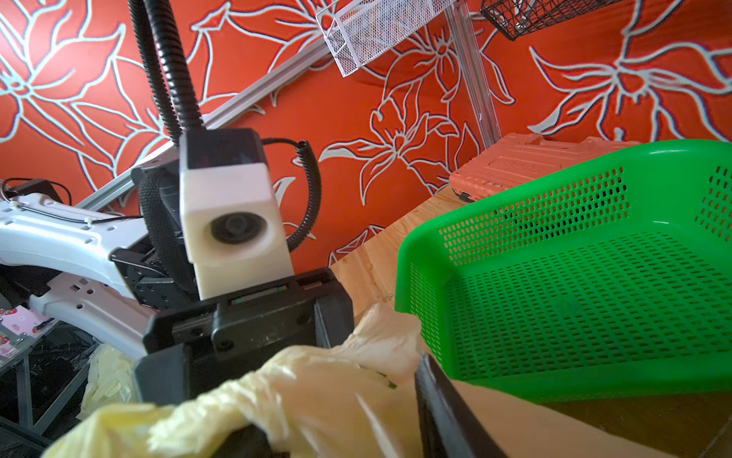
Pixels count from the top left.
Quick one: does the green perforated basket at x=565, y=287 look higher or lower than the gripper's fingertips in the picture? higher
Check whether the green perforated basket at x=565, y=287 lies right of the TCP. yes
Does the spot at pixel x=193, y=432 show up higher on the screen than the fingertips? no
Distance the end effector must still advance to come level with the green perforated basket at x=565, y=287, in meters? 0.205 m
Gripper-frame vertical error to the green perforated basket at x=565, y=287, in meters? 0.132 m down
